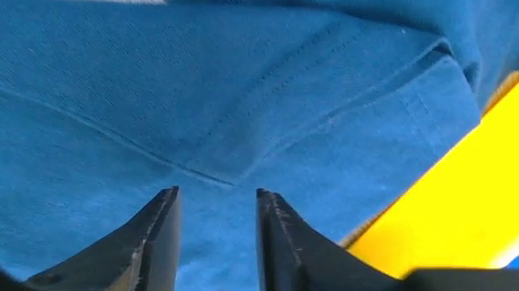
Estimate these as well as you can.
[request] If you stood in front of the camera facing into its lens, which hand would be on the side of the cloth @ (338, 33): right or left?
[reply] Left.
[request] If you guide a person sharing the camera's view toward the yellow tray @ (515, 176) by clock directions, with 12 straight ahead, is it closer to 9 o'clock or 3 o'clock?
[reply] 3 o'clock.
